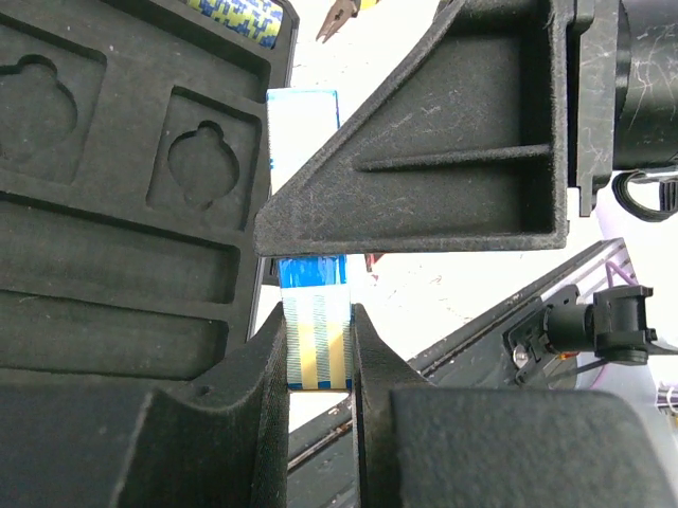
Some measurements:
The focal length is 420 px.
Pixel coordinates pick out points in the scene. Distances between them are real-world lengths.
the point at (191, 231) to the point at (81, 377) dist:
0.11 metres
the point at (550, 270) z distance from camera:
0.61 metres
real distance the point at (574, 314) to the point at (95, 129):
0.55 metres
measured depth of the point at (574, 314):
0.53 metres
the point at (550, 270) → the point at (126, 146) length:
0.57 metres
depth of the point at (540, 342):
0.55 metres
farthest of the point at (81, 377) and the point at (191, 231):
the point at (191, 231)
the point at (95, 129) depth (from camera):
0.25 metres
